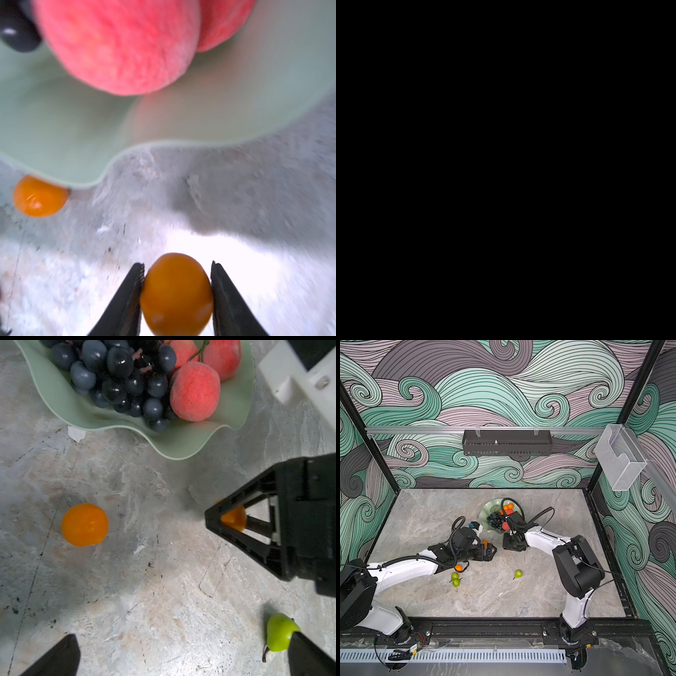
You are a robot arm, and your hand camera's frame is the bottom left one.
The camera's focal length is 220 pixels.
What's the horizontal offset of the loose orange at <84, 524> from the tool tip in this view?
7 cm to the left, roughly.
Camera frame question: should the TCP go up or down to point at the loose orange at <84, 524>?
That's a move up.
If the gripper moves 6 cm in the direction it points, is it still short of the loose orange at <84, 524>, or not? (Y/N)
Y
